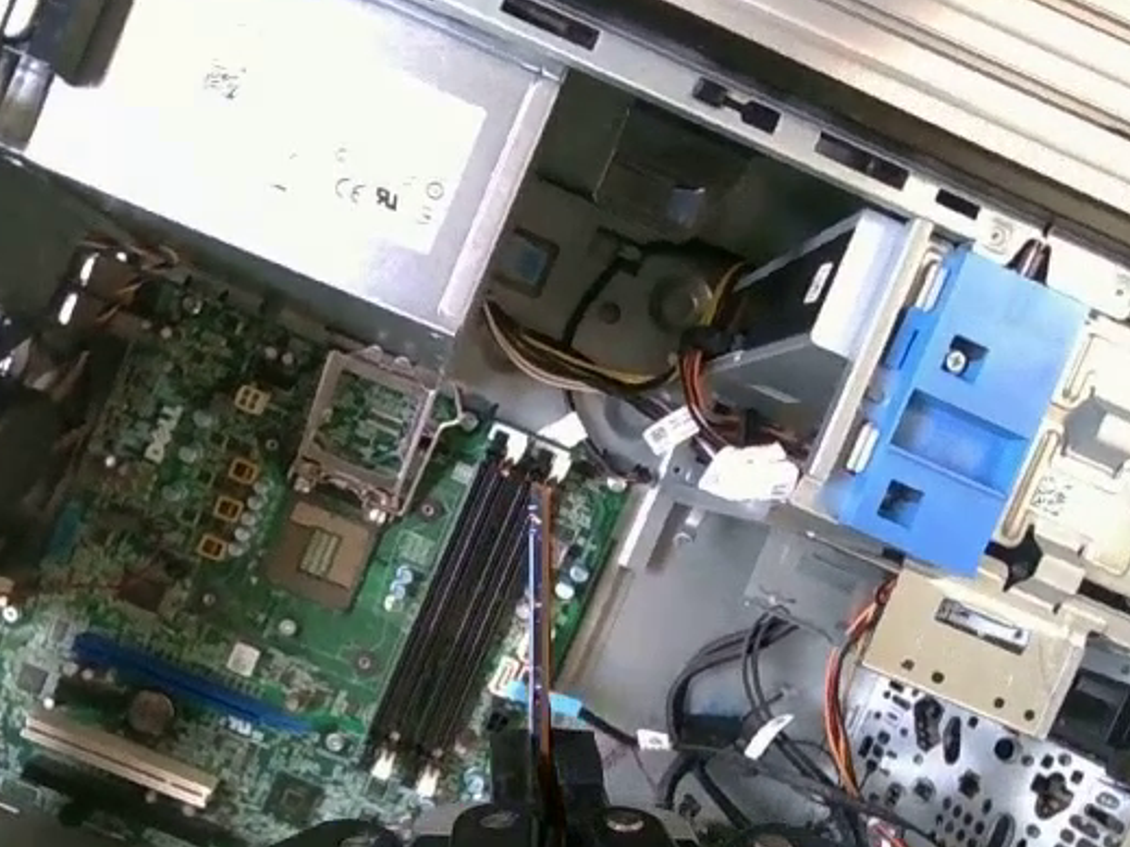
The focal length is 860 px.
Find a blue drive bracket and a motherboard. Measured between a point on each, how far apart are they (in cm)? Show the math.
Blue drive bracket: pixel (974, 364), depth ≈ 23.6 cm
Motherboard: pixel (266, 636), depth ≈ 38.6 cm
Gap in the image plane ≈ 25.2 cm
Depth gap = 38.6 - 23.6 = 15.0 cm
Distance = √(gap in the image plane² + depth gap²) = √(25.2² + 15.0²) = 29.3 cm
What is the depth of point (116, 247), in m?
0.325
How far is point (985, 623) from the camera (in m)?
0.246
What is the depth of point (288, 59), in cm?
23.4
